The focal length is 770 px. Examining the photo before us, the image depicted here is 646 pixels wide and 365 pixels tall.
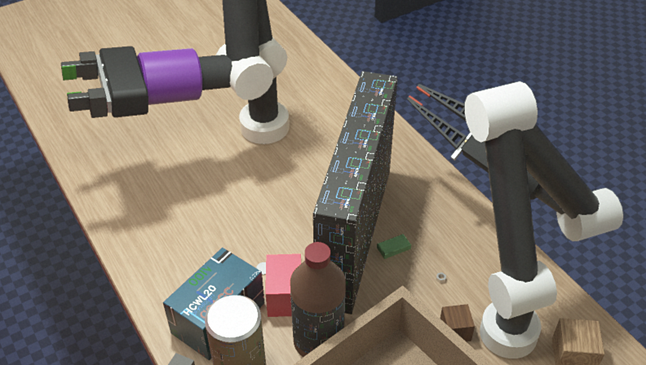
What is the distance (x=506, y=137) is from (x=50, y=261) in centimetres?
140.7

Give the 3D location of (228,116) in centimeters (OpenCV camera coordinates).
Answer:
(-16.3, -11.3, 133.9)

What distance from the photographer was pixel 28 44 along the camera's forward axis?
4.882 ft

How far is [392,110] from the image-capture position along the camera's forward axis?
3.666 feet

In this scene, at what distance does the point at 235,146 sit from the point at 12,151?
119.5 cm

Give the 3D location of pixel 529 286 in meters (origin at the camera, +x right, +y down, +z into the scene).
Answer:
(0.248, 0.125, 0.928)

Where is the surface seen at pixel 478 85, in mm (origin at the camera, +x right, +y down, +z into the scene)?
(486, -305, 2424)

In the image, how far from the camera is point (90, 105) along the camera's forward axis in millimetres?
1027

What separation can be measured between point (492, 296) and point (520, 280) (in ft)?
0.18

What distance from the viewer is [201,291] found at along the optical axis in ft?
3.25

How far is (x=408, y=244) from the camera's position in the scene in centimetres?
112.4

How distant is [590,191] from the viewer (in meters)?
0.99

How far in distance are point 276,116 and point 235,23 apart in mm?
233

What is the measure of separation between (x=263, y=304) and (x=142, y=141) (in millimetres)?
398

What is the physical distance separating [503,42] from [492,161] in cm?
178.3

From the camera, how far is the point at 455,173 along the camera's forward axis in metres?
1.24

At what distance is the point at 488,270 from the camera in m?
1.11

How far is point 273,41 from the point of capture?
46.32 inches
